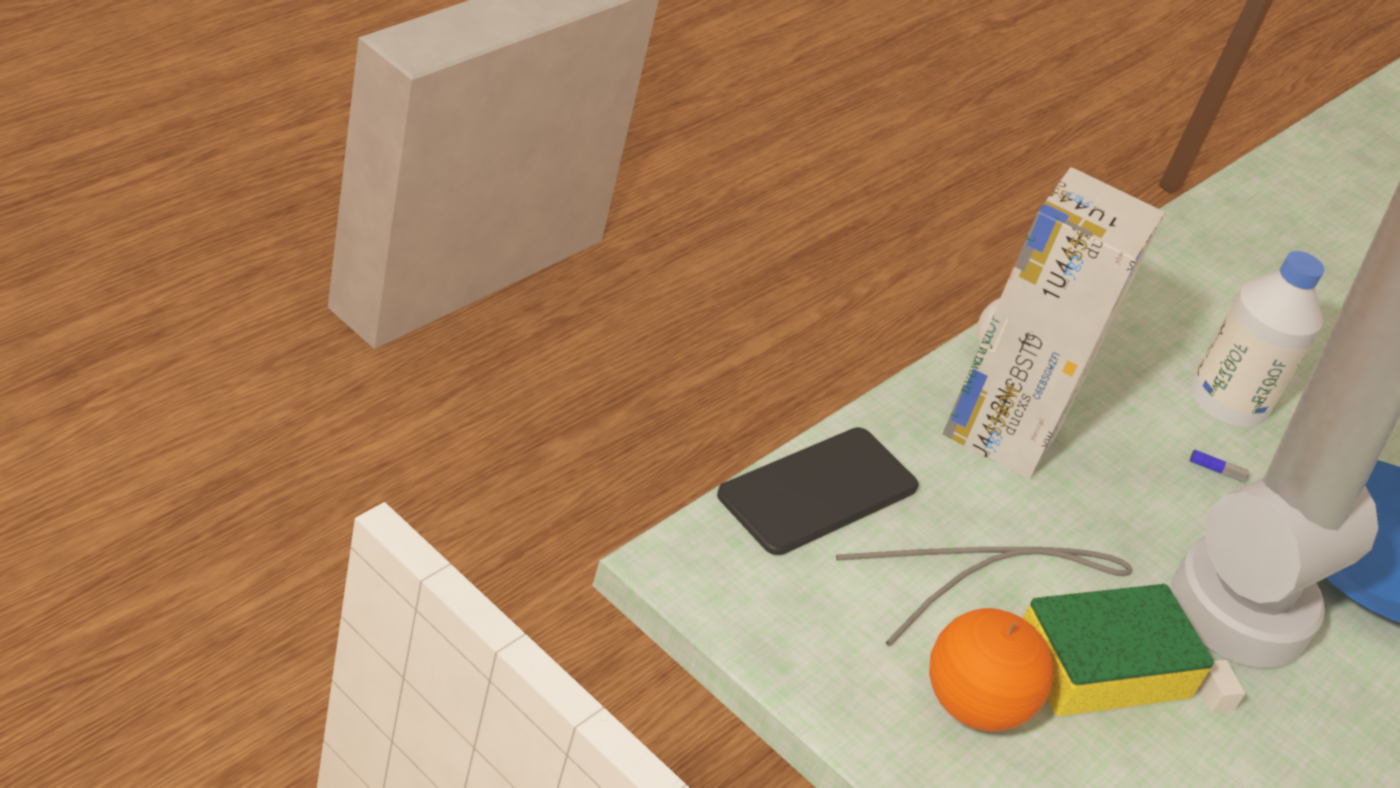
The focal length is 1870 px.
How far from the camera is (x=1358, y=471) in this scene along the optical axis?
1207mm

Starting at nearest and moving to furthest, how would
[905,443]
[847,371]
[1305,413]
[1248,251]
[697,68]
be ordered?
[1305,413] → [905,443] → [1248,251] → [847,371] → [697,68]

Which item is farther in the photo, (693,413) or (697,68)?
(697,68)

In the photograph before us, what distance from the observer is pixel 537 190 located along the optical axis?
270.6 centimetres

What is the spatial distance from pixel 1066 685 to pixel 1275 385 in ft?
1.26

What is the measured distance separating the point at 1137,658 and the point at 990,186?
2.15 meters

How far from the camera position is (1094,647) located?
1224mm

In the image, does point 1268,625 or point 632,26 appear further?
point 632,26

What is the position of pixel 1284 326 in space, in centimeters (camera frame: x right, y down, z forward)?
(44.4, -5.1, 142.5)

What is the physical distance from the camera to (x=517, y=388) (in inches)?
104.44

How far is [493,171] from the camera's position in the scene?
2593mm

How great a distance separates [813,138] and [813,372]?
24.34 inches

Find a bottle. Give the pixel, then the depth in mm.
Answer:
(1261, 343), 1437 mm

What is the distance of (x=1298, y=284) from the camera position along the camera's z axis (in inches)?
55.79

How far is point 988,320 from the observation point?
145.3 centimetres

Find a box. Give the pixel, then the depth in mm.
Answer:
(1051, 320), 1304 mm

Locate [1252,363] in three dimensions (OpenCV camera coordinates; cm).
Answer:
(42.7, -2.4, 145.0)

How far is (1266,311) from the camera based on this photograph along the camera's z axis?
4.686 feet
